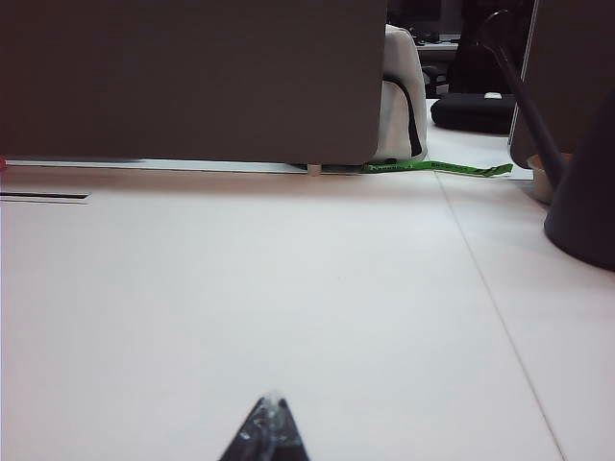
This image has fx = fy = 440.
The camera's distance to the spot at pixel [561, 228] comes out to 19.7 inches.
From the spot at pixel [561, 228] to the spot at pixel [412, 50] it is 15.3 inches.
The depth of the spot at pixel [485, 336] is 14.3 inches.
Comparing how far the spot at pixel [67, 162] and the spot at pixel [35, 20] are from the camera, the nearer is the spot at pixel [35, 20].
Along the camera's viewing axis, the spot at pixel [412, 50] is 28.5 inches out.
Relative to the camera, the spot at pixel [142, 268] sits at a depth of 18.3 inches.
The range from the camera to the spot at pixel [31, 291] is 16.9 inches.
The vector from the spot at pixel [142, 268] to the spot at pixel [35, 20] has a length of 18.3 inches.
